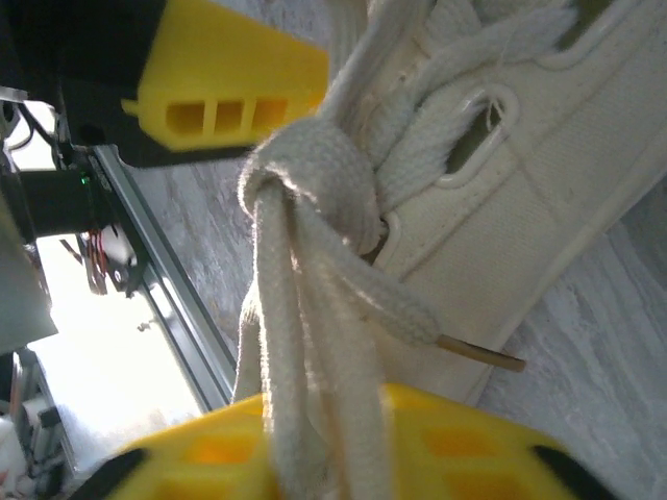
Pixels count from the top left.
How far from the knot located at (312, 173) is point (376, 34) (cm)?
Looks like 3.4 cm.
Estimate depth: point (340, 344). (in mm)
The depth is 74 mm.
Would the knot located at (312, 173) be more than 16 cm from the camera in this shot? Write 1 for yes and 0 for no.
0
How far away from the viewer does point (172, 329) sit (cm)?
Roughly 34.1 cm from the viewpoint.
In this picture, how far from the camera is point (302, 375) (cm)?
Maybe 6.9 cm.
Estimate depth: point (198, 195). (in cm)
Somewhere near 27.5 cm.
